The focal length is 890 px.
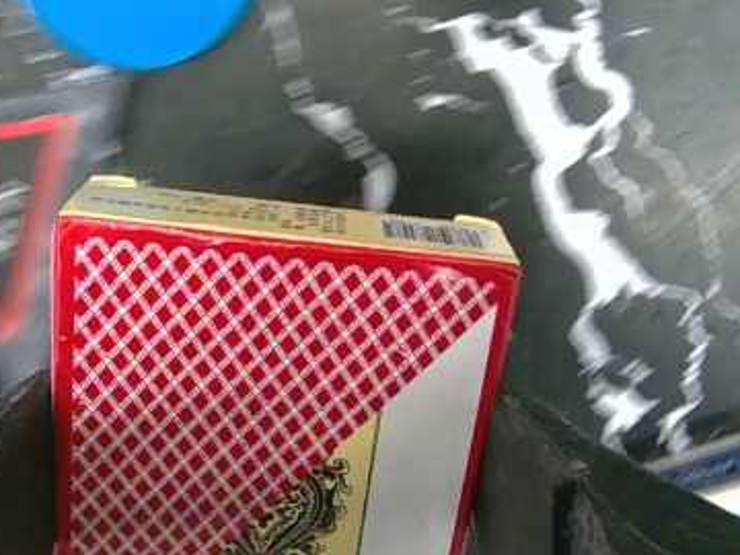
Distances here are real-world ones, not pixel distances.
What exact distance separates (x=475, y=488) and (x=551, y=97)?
75 millimetres

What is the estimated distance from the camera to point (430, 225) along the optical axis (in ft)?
0.440

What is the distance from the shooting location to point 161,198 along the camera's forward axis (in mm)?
129

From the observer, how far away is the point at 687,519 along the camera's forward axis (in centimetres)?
8.5

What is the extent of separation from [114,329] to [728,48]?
117mm

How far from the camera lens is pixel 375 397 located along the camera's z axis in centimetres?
12.9

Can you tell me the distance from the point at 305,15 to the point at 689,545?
123 millimetres

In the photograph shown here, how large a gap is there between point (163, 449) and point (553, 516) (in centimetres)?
6.2

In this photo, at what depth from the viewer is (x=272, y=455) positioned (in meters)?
0.131

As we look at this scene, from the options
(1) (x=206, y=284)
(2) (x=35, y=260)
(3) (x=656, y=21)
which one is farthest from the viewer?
(2) (x=35, y=260)

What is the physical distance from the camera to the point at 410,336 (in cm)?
12.6

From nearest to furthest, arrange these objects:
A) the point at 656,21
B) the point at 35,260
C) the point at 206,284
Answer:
the point at 206,284 < the point at 656,21 < the point at 35,260

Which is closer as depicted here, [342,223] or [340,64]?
[342,223]

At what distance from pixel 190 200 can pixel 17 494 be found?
0.047 meters

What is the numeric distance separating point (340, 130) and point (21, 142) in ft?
0.208

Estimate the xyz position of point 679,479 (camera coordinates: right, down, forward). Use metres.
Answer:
(0.061, 0.040, 0.180)

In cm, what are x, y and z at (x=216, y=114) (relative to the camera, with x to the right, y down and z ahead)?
(-3.1, -3.2, 17.6)

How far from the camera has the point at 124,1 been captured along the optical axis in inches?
6.53

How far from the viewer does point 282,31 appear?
169 millimetres

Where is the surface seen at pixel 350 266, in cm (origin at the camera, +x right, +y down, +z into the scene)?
(-0.3, -0.2, 12.2)

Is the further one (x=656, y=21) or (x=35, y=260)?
(x=35, y=260)

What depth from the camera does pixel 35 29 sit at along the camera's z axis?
0.175 metres

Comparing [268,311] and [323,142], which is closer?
[268,311]
